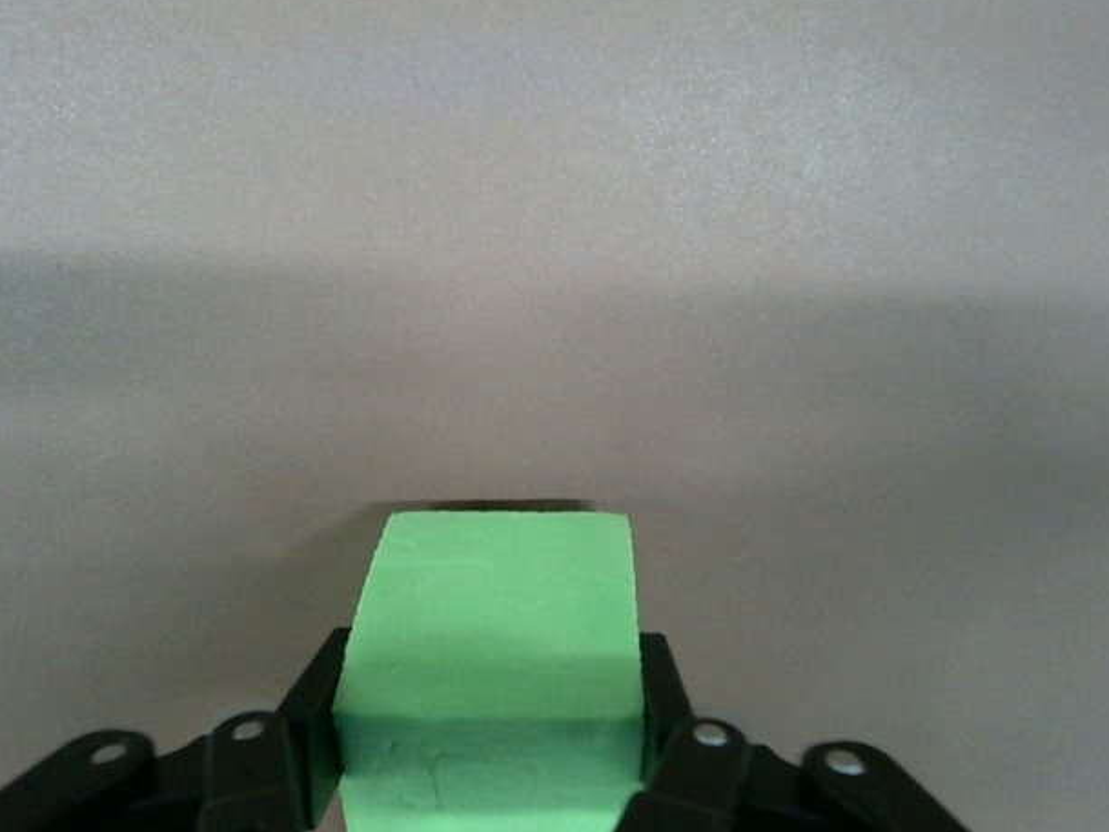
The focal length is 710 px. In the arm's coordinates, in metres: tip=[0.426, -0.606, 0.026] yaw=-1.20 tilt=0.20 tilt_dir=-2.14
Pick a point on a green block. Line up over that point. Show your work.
Green block: pixel (490, 698)
Going straight down, the gripper lands at: (498, 686)
Gap right in the picture ≈ -0.002 m
Gap up in the picture ≈ 0.020 m
Picture right, in the arm's axes = (cos(yaw), sin(yaw)) = (cos(-1.20), sin(-1.20)) = (0.362, -0.932)
Picture up, in the arm's axes = (-sin(yaw), cos(yaw)) = (0.932, 0.362)
Move = gap right · picture right + gap up · picture up = -0.002 · (0.362, -0.932) + 0.020 · (0.932, 0.362) = (0.018, 0.009) m
Target = tip + move = (0.426, -0.606) + (0.018, 0.009) = (0.444, -0.597) m
Length of the move = √(0.018² + 0.009²) = 0.02012 m
Lined up before moving (within 0.02 m)? 0.02012 ≥ 0.02, so no
